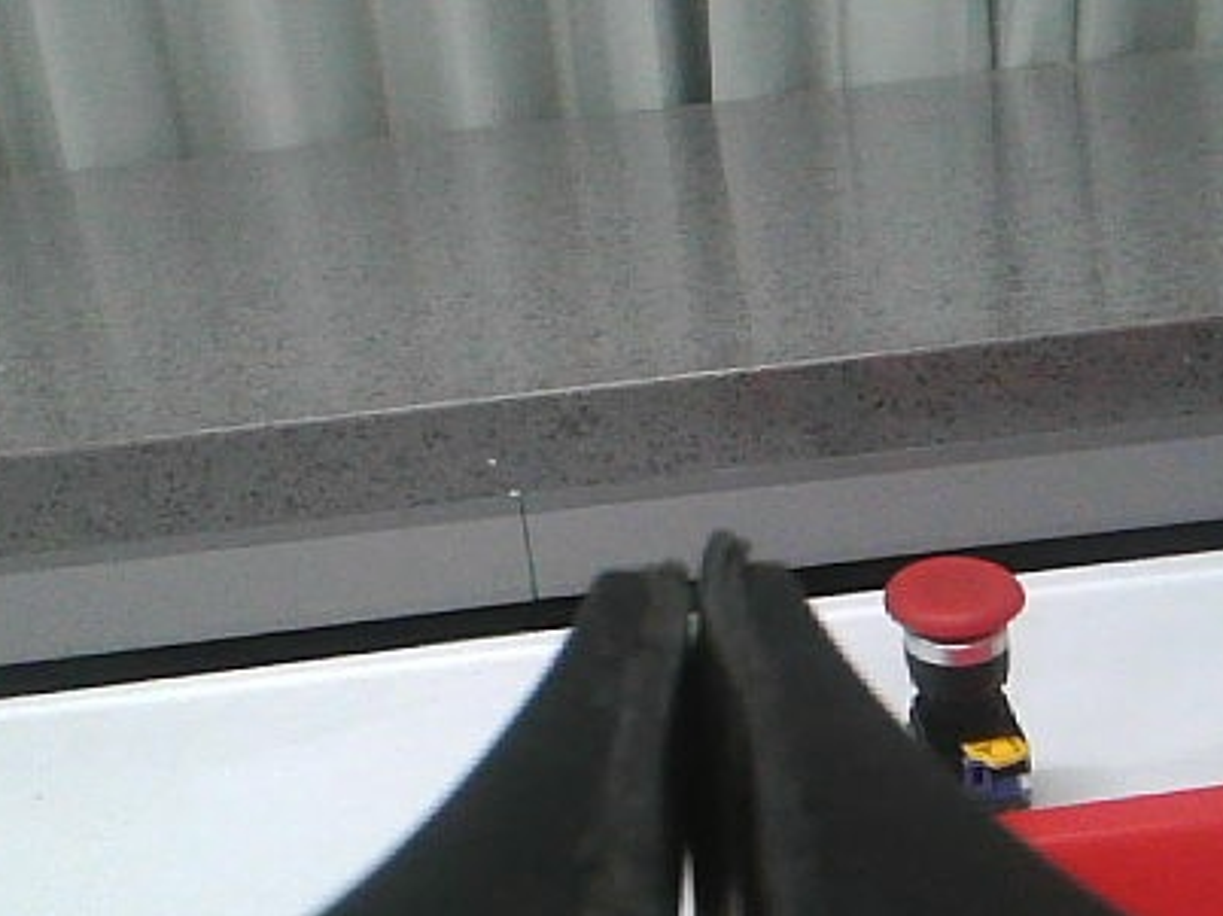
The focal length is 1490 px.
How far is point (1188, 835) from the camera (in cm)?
38.5
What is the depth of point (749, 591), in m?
0.11
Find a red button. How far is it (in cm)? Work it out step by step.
Pixel: (947, 597)
Endpoints: (886, 599), (1023, 599)
Size in pixels = 1023 - 886 = 137 px
Real size ~ 3.8 cm
Distance = focal length * real size / size in pixels = 1490 * 3.8 / 137 = 41.3 cm
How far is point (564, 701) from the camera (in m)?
0.10
